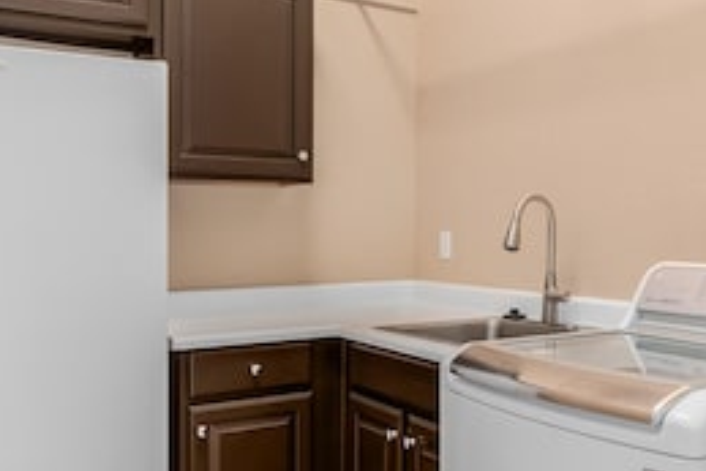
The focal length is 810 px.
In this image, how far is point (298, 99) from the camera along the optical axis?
293 centimetres

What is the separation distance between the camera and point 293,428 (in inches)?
103

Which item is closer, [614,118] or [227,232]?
[614,118]

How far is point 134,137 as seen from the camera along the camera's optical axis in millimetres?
2282

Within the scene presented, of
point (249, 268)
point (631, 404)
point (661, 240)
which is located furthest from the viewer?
point (249, 268)

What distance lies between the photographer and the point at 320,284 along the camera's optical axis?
3.31 meters

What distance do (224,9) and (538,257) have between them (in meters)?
1.32

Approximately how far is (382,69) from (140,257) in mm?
1522

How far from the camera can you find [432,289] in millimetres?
3283

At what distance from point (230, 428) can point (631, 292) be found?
125 cm

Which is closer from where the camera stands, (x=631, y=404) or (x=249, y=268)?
(x=631, y=404)

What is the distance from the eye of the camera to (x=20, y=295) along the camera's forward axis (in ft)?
7.13

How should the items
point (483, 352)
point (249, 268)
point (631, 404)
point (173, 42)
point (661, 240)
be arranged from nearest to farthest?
point (631, 404) < point (483, 352) < point (661, 240) < point (173, 42) < point (249, 268)

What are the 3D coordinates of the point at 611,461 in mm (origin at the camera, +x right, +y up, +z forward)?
(395, -344, 1184)

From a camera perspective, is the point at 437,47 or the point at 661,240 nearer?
the point at 661,240

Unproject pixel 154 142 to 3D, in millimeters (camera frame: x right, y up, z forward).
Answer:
(-504, 248, 2305)

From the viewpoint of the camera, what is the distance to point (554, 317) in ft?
8.10

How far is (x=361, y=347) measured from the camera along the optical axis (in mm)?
2545

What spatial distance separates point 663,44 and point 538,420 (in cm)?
129

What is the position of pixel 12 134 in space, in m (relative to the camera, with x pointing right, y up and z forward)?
(-0.79, 0.24, 2.16)

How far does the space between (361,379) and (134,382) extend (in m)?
0.64

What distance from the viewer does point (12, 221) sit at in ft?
7.09

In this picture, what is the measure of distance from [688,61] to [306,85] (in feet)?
4.50
